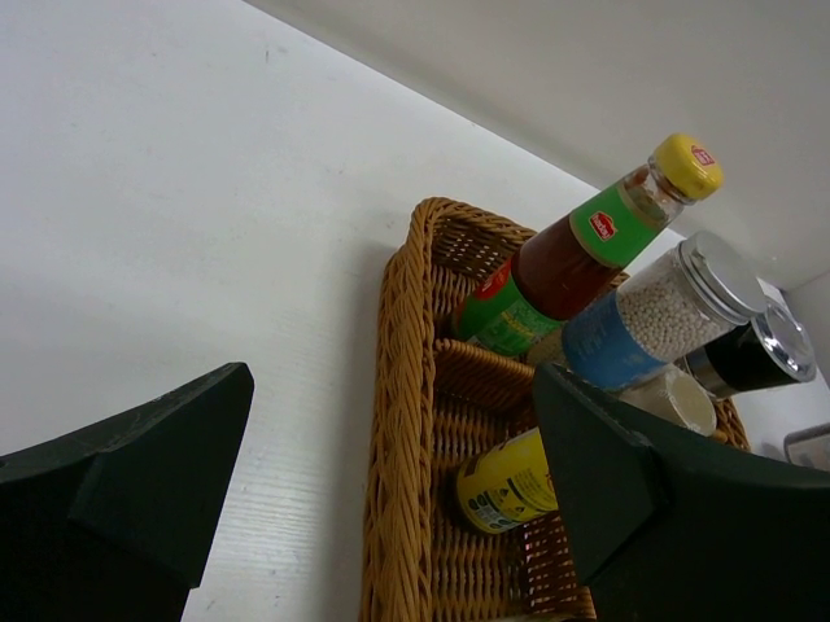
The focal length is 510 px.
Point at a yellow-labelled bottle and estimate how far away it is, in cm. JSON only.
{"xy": [502, 486], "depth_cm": 25.3}
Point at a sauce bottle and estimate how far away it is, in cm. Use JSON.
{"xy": [568, 262], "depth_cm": 27.0}
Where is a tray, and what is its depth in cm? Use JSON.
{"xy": [450, 398], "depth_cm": 32.9}
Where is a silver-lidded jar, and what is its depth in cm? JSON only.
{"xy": [768, 353], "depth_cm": 31.0}
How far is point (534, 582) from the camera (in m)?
0.28
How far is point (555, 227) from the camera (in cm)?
27.8
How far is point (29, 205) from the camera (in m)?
0.27
